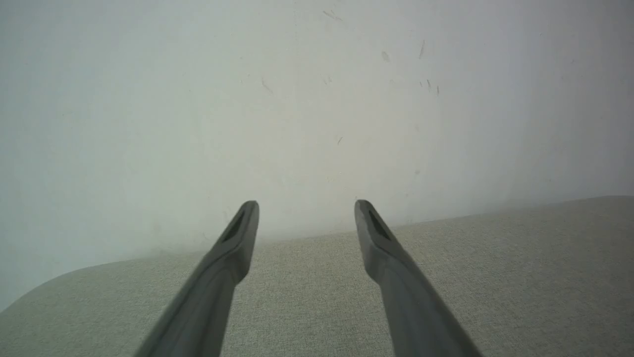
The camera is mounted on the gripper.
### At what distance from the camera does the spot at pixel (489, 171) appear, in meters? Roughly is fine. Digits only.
0.51

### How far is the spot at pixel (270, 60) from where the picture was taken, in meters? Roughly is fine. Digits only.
0.38

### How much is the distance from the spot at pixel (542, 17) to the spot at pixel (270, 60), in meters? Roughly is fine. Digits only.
0.48

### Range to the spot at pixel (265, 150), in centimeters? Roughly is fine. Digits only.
44

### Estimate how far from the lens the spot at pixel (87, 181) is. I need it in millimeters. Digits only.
427

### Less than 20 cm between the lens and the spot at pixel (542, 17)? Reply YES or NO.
NO

